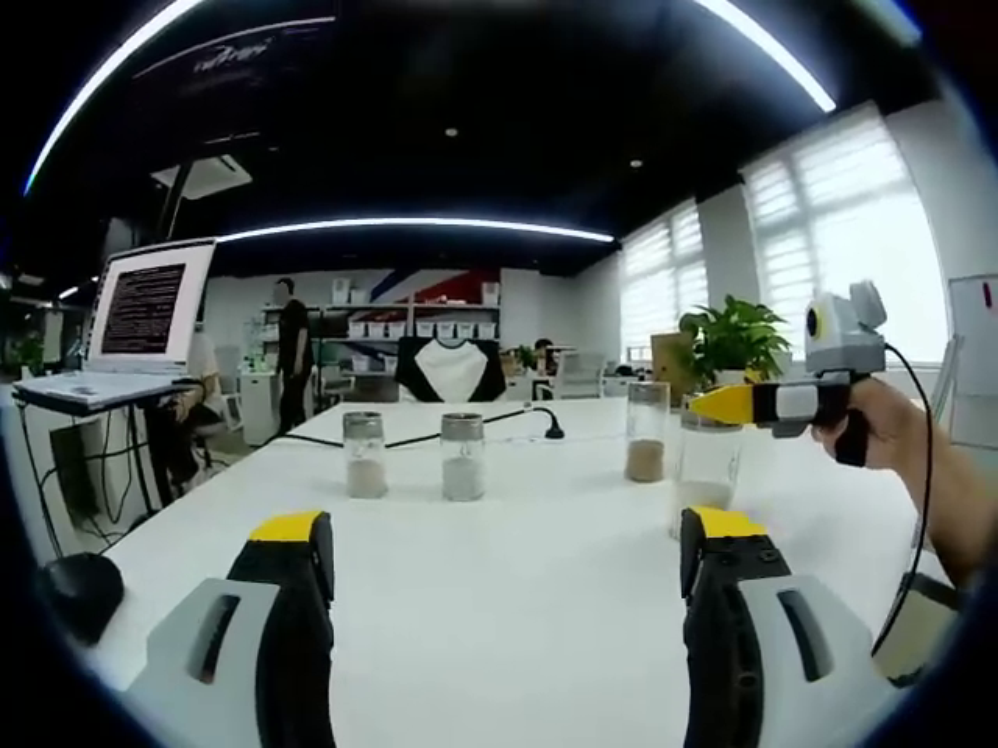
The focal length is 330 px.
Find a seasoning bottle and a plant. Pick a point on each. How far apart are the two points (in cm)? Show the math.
Seasoning bottle: pixel (462, 435), depth: about 31.8 cm
Plant: pixel (739, 338), depth: about 76.8 cm
Offset across the image: about 72.0 cm
Depth offset = 76.8 - 31.8 = 45.0 cm
Straight-line distance = sqrt(offset across the image^2 + depth offset^2) = sqrt(72.0^2 + 45.0^2) = 84.9 cm
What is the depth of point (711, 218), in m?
2.453
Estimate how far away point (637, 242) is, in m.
3.794
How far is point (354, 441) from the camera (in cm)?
30.1
